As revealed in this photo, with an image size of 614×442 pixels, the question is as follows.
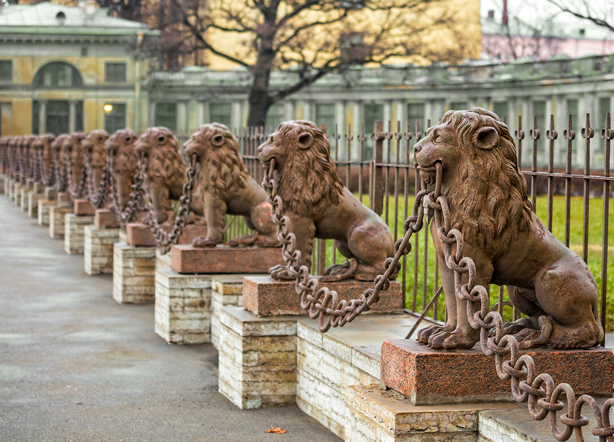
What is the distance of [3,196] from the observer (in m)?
31.9

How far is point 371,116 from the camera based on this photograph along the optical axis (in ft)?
188

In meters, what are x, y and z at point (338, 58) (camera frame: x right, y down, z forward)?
(1.21, -6.14, 33.80)

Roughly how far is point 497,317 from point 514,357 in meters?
0.21

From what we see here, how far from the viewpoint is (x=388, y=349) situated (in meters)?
4.35

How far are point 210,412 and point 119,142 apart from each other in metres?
6.81

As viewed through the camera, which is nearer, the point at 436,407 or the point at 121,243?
the point at 436,407

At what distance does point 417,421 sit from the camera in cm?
397

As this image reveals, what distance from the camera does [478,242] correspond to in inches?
164

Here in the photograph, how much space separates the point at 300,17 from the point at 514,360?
3289 cm

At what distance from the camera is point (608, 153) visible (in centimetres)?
472

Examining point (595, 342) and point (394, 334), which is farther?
point (394, 334)

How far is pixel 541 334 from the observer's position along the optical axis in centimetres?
431

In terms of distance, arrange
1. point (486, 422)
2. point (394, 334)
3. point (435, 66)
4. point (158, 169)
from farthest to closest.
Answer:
point (435, 66)
point (158, 169)
point (394, 334)
point (486, 422)

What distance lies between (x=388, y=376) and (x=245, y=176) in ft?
14.9

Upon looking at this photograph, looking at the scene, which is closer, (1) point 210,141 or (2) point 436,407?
(2) point 436,407

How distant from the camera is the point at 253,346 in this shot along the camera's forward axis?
6344 mm

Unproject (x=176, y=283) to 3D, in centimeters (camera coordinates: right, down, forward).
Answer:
(-125, 60, 855)

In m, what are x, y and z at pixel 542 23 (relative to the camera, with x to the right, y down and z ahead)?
(14.39, -12.06, 54.44)

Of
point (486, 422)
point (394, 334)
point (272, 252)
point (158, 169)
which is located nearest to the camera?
point (486, 422)

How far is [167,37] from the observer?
1363 inches

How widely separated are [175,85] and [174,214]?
48.7 m

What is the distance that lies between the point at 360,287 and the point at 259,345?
837 millimetres
